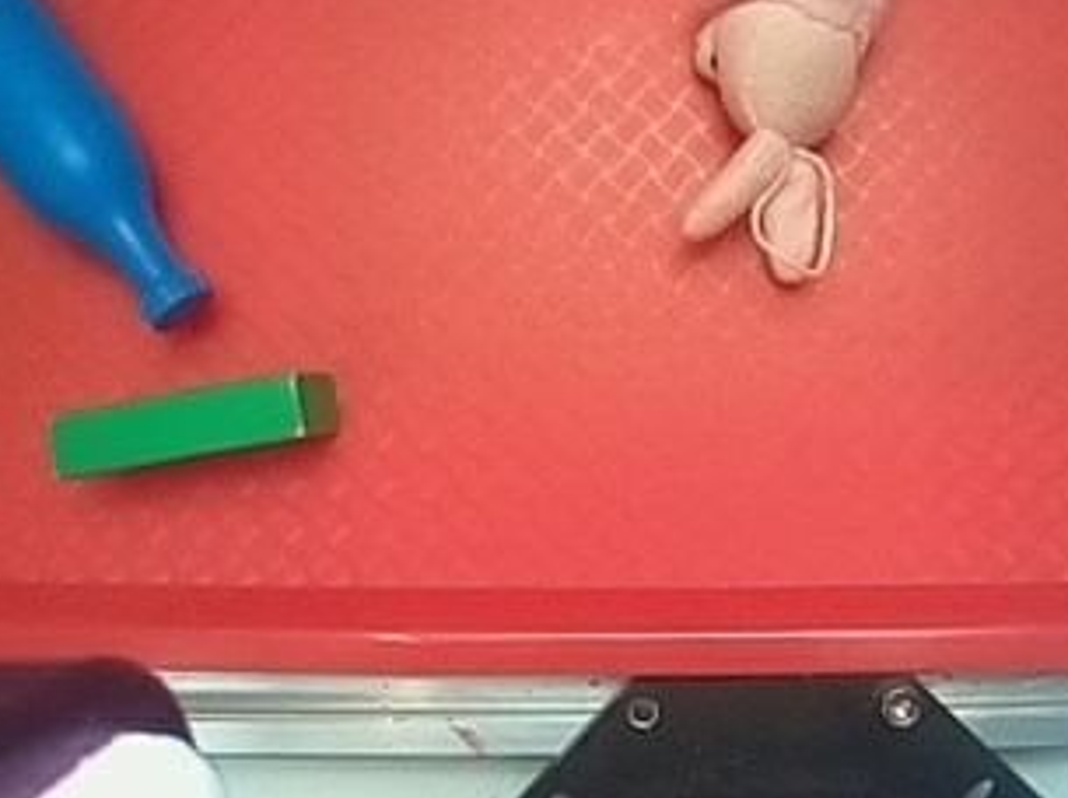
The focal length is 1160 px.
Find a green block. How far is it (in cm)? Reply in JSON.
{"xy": [194, 428], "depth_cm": 28.2}
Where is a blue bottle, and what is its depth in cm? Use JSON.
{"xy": [43, 124], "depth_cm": 28.9}
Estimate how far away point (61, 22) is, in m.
0.314
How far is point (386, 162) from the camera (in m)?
0.309
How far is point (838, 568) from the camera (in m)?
0.296
